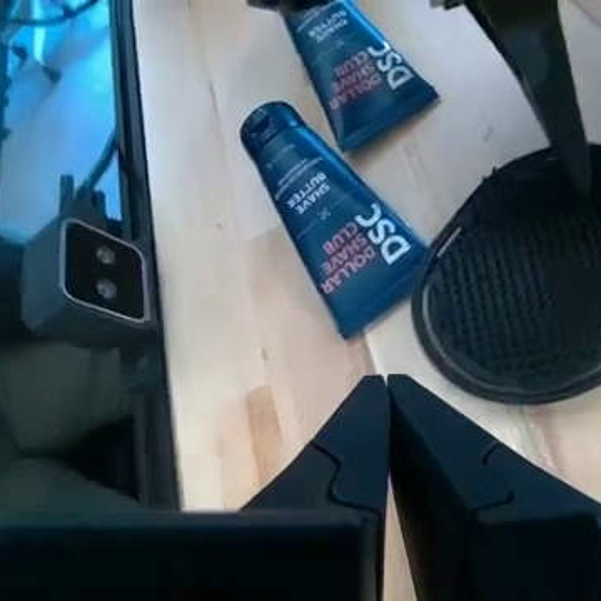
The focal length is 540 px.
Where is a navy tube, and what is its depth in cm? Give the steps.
Position in the image: (361, 251)
Edge pixels: (287, 231), (368, 188)
Size in the image = sqrt((368 - 287)^2 + (231 - 188)^2) = 92 px
Physical size: about 3.6 cm
Distance from the camera = focal length * physical size / size in the image = 540 * 3.6 / 92 = 21.1 cm
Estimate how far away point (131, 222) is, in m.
0.288
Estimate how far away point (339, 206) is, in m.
0.208
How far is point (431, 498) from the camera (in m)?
0.071
